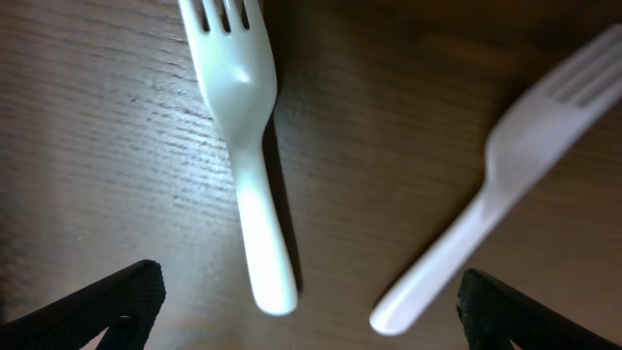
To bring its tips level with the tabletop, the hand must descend 4 cm.
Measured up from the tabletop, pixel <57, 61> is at 0 cm.
